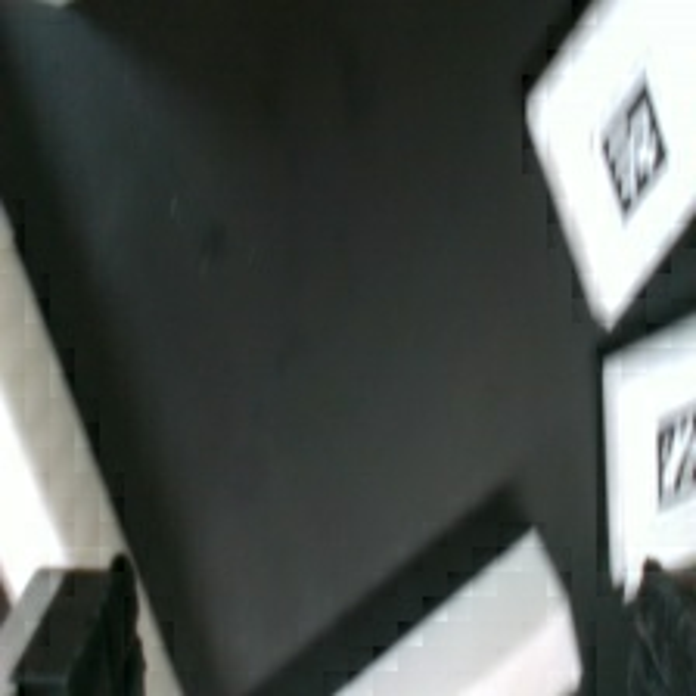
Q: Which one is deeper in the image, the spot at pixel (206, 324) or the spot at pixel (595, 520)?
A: spot at pixel (595, 520)
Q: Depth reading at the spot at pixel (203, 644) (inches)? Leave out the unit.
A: 8.1
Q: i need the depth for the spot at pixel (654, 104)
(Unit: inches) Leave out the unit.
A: 7.0
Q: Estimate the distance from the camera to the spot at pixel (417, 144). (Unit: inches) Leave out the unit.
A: 7.2
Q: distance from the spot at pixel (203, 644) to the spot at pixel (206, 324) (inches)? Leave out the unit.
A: 3.1
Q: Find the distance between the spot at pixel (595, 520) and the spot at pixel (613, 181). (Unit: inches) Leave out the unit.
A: 3.4
